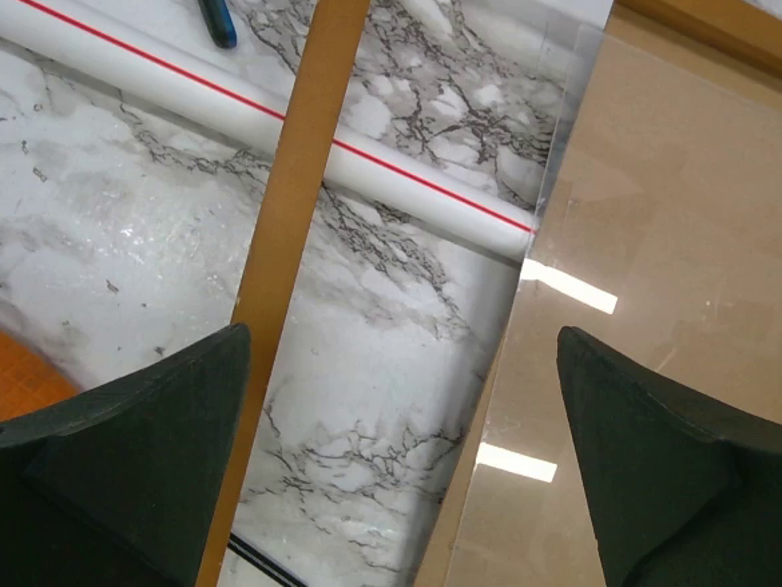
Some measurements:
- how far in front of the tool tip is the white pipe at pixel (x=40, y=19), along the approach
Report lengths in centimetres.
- Roughly 11.7 cm ahead of the tips.
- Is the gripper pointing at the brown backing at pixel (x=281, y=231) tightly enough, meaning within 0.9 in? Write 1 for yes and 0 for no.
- 0
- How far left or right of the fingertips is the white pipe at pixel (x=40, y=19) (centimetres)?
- That's 13.8 cm to the left.
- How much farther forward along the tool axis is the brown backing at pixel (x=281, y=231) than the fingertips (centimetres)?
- 4.6 cm from the fingertips.
